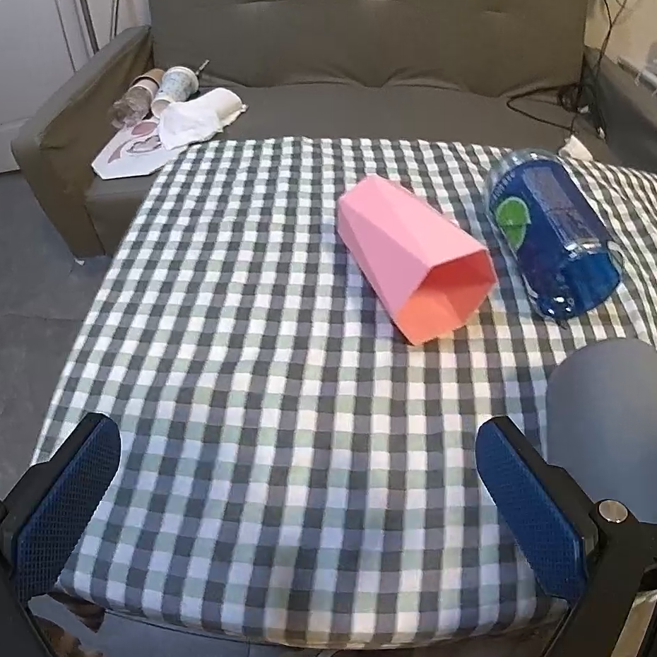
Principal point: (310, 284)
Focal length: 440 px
pos of the blue bottle relative to cam, x right, y forward, z up, in centimetres
(14.7, 21.6, 3.0)

What would the coordinates of the pink faceted cup be in the camera's reference frame (x right, y forward, z up), in centimetres?
(5.8, 20.8, 1.4)

